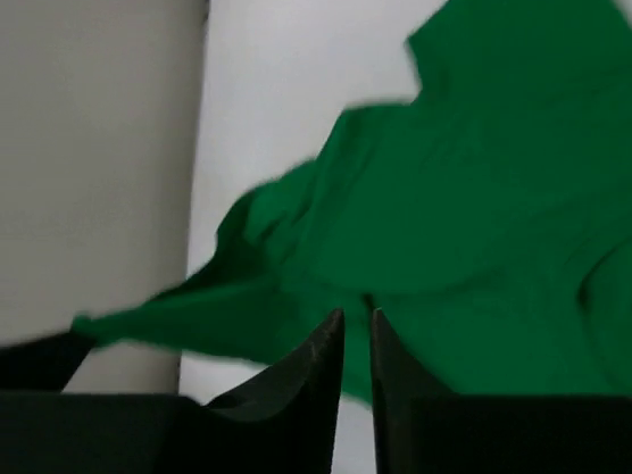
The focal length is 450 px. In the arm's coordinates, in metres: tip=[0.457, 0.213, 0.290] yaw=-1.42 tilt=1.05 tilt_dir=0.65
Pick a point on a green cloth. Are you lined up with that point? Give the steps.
Green cloth: at (518, 213)
Spot straight below the gripper: (583, 284)
Error right in the image ≈ -0.052 m
Error up in the image ≈ 0.059 m
Image right, in the arm's axes = (cos(yaw), sin(yaw)) = (cos(-1.42), sin(-1.42)) = (0.150, -0.989)
Image up, in the arm's axes = (-sin(yaw), cos(yaw)) = (0.989, 0.150)
Move = error right · image right + error up · image up = -0.052 · (0.150, -0.989) + 0.059 · (0.989, 0.150) = (0.051, 0.060) m
Target = tip + move = (0.457, 0.213) + (0.051, 0.060) = (0.508, 0.273) m
Length of the move = √(0.051² + 0.060²) = 0.079 m
Lined up (within 0.02 m)? 0.079 ≥ 0.02, so no
